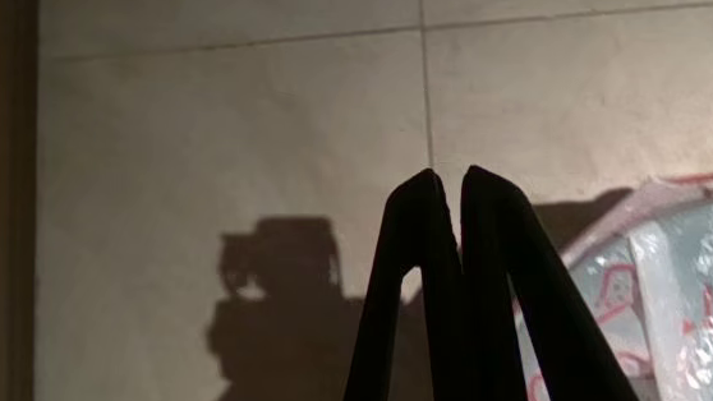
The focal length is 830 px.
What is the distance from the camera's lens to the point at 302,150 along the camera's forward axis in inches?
25.27

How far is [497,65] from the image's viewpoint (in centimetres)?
62.8

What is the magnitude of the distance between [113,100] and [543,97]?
0.335 meters

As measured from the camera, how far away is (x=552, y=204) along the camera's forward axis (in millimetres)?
603

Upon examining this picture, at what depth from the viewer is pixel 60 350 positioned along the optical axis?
2.102 ft

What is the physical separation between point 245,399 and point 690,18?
0.430 m

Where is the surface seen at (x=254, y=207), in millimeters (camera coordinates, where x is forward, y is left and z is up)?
(640, 76, -5)

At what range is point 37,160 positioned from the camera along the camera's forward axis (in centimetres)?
67.1

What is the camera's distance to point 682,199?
0.311 meters

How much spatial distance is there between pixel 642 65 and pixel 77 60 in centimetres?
43.8

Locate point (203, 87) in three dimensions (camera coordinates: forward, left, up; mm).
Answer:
(661, 119, 89)

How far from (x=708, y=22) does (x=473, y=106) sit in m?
0.181

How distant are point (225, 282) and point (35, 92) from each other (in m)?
0.222

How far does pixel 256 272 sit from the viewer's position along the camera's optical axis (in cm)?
63.0

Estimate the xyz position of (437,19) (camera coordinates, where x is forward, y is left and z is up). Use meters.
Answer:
(0.643, -0.063, 0.138)

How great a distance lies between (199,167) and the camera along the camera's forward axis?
65.1 centimetres

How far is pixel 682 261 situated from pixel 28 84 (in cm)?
53.8

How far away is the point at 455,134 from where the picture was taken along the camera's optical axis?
2.047 ft
